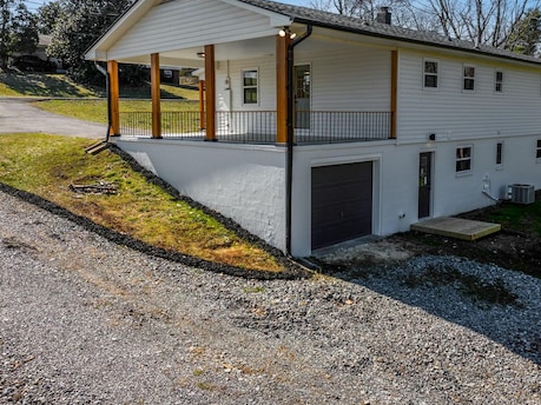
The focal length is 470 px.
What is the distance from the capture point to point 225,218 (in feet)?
35.0

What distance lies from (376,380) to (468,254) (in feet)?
18.4

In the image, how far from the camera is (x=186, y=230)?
394 inches

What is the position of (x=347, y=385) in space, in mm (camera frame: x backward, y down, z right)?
(-5210, 1983, 838)

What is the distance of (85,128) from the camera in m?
18.9

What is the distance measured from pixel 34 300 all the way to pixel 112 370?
2084 mm

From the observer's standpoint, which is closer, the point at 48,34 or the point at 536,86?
the point at 536,86

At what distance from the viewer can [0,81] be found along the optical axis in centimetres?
3277

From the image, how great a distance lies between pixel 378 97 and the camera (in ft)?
37.3

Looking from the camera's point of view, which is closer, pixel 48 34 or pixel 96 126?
pixel 96 126

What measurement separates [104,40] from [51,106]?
14411mm

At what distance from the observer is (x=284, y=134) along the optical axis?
30.1 feet

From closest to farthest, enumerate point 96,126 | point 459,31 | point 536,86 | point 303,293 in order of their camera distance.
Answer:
point 303,293
point 536,86
point 96,126
point 459,31

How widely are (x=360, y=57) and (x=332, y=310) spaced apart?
7.07m

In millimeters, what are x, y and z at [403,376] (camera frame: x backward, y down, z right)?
(-5469, 1990, 1535)

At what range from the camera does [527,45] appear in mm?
33945

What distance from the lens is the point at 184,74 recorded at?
1888 inches

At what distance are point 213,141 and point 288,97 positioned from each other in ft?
9.14

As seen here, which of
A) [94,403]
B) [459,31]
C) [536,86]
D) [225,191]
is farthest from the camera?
[459,31]

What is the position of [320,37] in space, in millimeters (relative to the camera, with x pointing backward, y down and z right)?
(-9265, -3348, 1001)

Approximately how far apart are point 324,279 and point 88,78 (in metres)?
31.7

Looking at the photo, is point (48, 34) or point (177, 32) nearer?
point (177, 32)

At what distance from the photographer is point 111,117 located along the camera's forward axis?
557 inches
